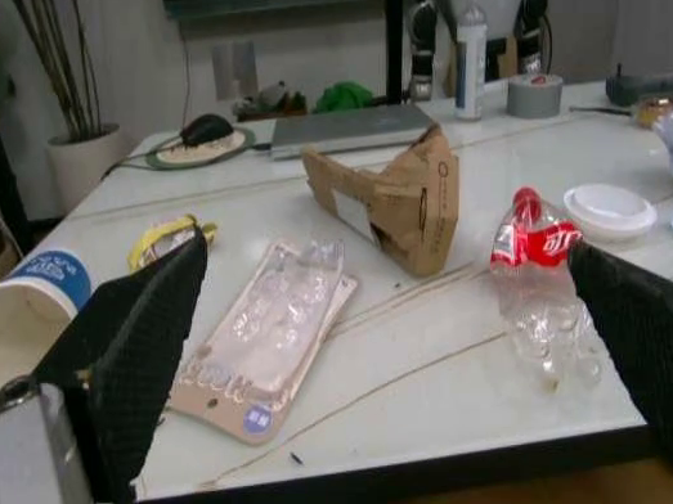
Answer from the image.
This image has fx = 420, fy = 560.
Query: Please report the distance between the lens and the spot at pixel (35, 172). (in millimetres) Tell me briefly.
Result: Maybe 2629 millimetres.
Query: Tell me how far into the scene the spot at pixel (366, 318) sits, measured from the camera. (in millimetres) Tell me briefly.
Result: Somewhere near 394 millimetres.
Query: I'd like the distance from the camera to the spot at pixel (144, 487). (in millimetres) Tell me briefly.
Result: About 279 millimetres from the camera.
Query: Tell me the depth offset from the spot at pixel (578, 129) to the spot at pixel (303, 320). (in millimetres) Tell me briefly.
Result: -358 millimetres, approximately.
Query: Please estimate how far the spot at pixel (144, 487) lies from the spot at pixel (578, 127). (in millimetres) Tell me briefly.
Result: About 797 millimetres.
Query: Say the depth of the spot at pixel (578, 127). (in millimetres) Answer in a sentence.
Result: It's about 749 millimetres away.
